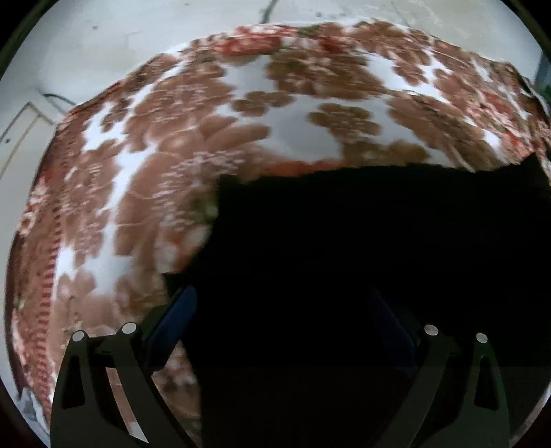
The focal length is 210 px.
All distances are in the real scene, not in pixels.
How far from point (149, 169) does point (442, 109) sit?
18.31 inches

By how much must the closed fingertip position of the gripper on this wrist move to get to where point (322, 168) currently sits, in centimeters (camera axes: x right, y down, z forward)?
(4.0, -9.1, 6.0)

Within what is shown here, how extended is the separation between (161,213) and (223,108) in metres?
0.169

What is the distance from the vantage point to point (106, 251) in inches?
6.92

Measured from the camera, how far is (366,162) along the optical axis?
192 mm

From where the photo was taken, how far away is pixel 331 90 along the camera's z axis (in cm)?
25.7

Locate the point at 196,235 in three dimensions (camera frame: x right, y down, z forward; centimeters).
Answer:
(-7.3, 0.7, 17.5)

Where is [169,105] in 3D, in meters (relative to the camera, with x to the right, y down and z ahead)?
(-0.183, -0.202, 0.271)

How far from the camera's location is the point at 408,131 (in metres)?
0.214

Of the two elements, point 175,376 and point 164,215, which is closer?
point 175,376

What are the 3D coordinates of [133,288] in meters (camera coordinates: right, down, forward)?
(-0.136, 0.056, 0.157)

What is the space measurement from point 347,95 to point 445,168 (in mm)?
171

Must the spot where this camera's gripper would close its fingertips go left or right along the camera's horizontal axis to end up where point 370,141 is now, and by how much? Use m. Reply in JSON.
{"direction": "right", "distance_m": 0.100}

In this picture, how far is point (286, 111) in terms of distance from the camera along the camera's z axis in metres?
0.236

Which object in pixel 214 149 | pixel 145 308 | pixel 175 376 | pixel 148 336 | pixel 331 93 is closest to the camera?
pixel 148 336

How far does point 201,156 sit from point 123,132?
208 mm

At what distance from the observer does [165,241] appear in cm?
17.5

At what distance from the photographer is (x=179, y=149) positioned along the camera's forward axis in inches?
8.90

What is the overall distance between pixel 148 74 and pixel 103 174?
292 mm

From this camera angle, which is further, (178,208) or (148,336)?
(178,208)

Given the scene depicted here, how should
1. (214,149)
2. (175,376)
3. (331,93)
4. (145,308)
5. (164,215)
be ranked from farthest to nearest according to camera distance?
(331,93) → (214,149) → (164,215) → (145,308) → (175,376)

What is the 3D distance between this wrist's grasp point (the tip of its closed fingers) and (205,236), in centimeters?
8.1

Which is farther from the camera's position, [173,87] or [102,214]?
[173,87]

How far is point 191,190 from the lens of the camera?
19.7 centimetres

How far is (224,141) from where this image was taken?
0.222 metres

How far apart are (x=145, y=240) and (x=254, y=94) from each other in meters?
0.241

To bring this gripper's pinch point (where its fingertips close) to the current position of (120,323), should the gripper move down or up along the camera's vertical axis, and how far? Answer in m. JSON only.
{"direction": "down", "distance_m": 0.056}
